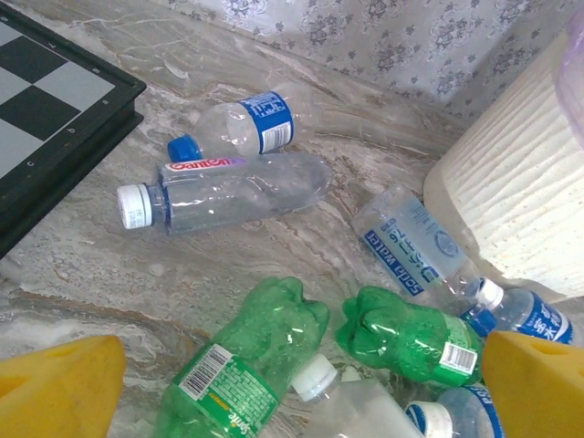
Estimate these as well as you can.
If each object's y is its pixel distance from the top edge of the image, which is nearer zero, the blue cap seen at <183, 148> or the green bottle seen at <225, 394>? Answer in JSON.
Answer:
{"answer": "the blue cap"}
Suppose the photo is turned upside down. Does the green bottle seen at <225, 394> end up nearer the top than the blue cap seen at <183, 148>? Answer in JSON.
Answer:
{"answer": "yes"}
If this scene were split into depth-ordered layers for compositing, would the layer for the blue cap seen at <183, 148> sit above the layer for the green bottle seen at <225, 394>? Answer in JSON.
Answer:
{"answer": "no"}
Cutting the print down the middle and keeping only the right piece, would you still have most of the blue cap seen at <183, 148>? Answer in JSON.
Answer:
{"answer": "no"}
